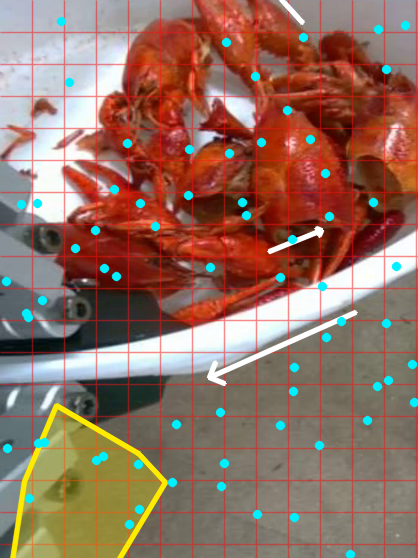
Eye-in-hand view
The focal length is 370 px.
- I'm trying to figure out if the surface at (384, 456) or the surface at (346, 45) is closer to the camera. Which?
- the surface at (346, 45)
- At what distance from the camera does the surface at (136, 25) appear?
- approximately 212 millimeters
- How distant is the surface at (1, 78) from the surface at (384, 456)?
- approximately 722 millimeters
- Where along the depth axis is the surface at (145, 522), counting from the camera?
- approximately 647 millimeters
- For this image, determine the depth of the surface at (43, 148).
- approximately 197 millimeters
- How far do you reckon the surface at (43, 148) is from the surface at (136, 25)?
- approximately 80 millimeters
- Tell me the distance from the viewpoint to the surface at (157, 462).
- approximately 691 millimeters
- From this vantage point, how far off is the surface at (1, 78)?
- approximately 207 millimeters
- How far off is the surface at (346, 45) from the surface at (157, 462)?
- approximately 699 millimeters
